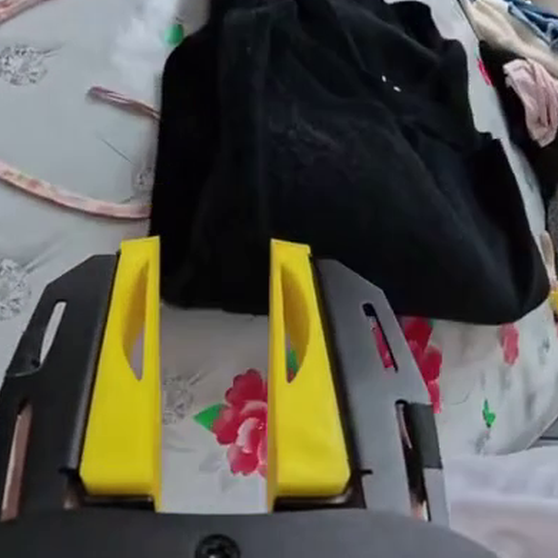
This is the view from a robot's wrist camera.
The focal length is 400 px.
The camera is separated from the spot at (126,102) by 13.1 inches.
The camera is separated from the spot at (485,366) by 25.9 inches.
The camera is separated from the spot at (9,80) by 10.4 inches.
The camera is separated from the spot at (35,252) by 10.6 inches.
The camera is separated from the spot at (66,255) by 11.2 inches.
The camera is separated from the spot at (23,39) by 10.8 inches.
